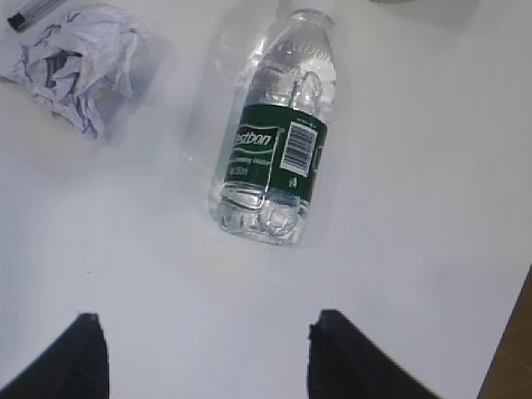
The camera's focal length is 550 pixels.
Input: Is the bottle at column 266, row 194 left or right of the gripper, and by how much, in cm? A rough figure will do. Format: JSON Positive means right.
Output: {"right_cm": 4}
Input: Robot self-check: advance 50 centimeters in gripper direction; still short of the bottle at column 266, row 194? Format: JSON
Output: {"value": false}
